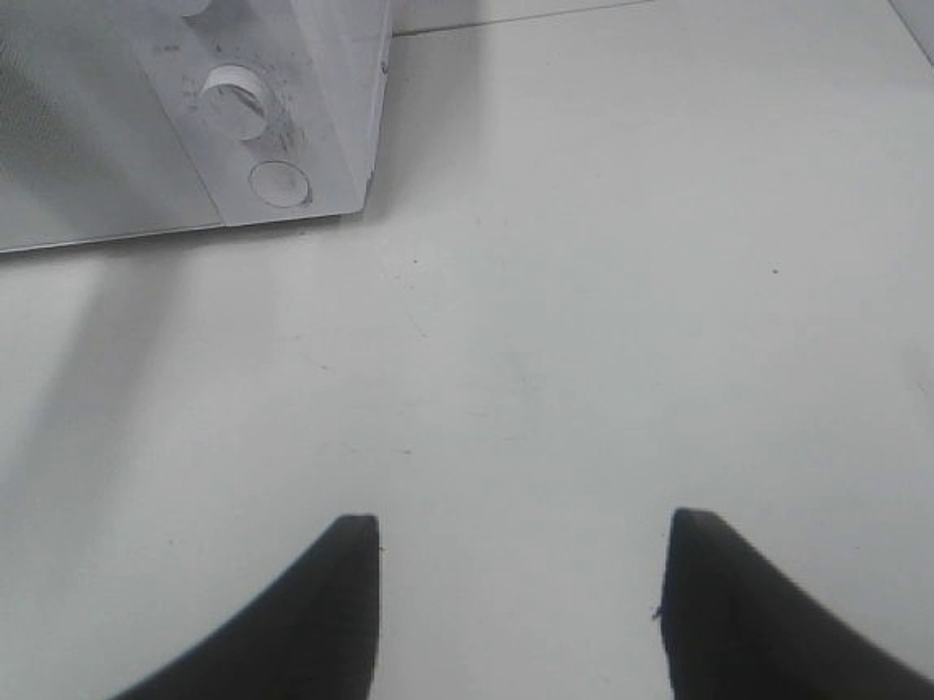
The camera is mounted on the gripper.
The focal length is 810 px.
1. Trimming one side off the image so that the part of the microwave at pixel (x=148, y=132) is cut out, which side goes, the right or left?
left
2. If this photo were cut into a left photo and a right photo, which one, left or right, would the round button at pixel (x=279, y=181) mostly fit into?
left
